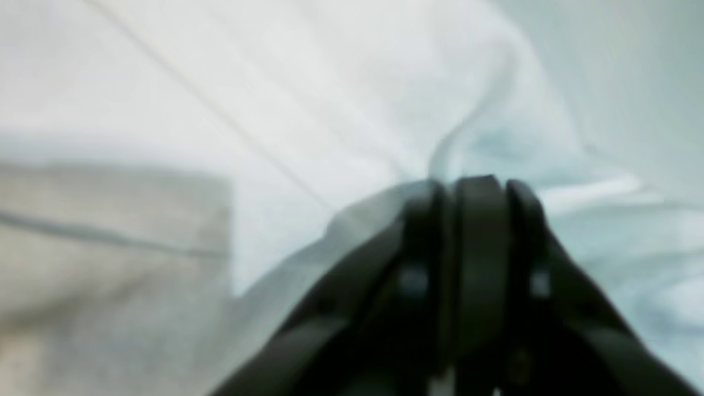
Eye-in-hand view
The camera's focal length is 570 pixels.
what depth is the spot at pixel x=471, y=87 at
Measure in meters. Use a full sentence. Measured from the camera, the spot at pixel x=471, y=87 is 0.123 m away.
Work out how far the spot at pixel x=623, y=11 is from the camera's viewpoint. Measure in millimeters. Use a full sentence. Relative to the camera, the spot at pixel x=623, y=11 sits at a depth of 126 mm.
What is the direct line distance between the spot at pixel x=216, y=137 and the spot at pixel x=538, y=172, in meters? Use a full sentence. The distance separating the spot at pixel x=216, y=137 and the spot at pixel x=538, y=172 is roughly 0.068 m.
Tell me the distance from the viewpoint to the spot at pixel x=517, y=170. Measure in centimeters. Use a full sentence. The spot at pixel x=517, y=170 appears at a camera distance of 12.7 cm.
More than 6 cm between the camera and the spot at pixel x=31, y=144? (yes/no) yes
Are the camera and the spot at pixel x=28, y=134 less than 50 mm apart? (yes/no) no
